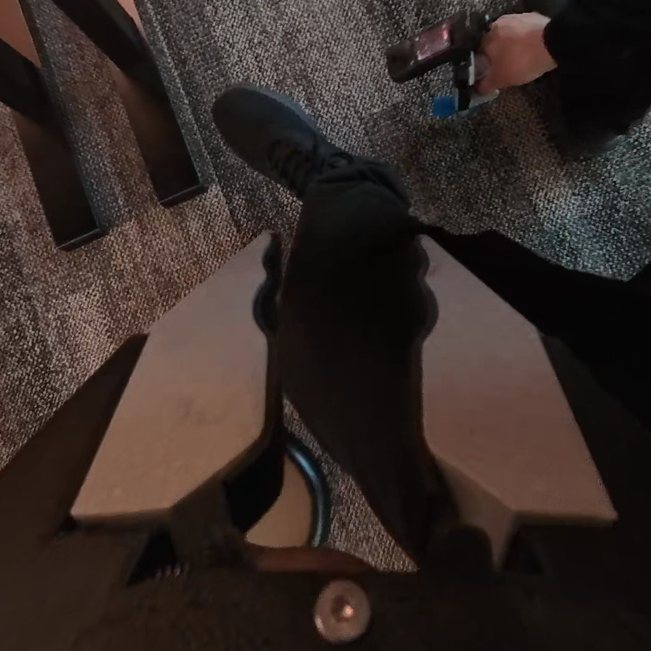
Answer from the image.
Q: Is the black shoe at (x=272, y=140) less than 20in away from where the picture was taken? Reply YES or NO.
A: NO
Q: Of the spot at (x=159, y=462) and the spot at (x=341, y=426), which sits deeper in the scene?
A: the spot at (x=341, y=426)
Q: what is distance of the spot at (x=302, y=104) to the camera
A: 29.5in
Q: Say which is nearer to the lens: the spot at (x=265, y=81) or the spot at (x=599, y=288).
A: the spot at (x=599, y=288)
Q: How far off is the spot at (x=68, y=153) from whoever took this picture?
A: 30.7in
